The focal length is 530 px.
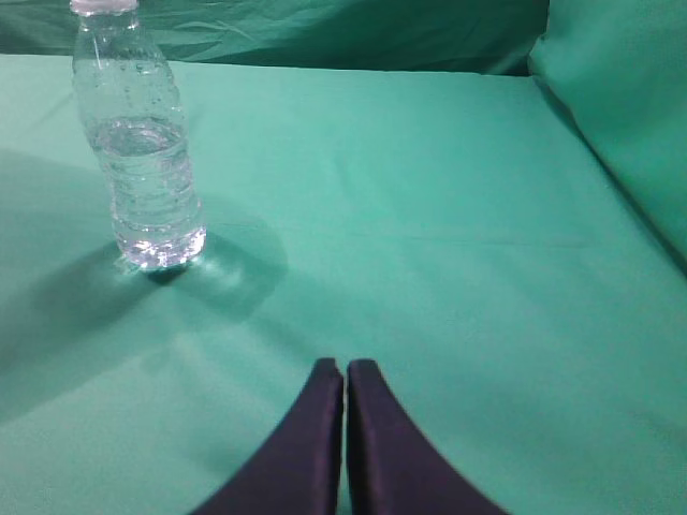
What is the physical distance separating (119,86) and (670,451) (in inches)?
12.73

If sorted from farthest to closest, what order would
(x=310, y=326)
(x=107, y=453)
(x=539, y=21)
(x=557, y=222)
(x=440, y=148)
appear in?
1. (x=539, y=21)
2. (x=440, y=148)
3. (x=557, y=222)
4. (x=310, y=326)
5. (x=107, y=453)

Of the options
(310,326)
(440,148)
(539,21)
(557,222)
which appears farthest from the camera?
(539,21)

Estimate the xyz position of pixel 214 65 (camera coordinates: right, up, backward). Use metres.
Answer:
(-0.161, 0.211, -0.649)

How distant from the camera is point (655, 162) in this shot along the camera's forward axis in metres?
0.385

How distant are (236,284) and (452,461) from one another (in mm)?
170

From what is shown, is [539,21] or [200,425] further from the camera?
[539,21]

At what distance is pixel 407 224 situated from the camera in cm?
39.5

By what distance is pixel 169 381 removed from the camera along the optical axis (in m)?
0.282

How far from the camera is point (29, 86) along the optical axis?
58.1 cm

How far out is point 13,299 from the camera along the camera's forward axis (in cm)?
33.0

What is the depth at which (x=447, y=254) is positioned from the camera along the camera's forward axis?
367mm

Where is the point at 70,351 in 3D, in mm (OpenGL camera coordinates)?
(-155, -64, -298)

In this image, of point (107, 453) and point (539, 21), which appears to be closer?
point (107, 453)

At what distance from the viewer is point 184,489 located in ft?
0.773

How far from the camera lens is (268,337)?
0.306 metres

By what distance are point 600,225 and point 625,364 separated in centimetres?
13.4

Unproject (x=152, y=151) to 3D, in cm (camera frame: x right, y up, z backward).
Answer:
(-10.8, 4.8, -29.6)

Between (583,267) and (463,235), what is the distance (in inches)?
3.23

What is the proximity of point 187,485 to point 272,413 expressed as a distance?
0.163 ft

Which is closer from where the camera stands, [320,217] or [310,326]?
[310,326]

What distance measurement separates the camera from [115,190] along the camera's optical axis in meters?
0.309

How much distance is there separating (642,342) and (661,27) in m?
0.234
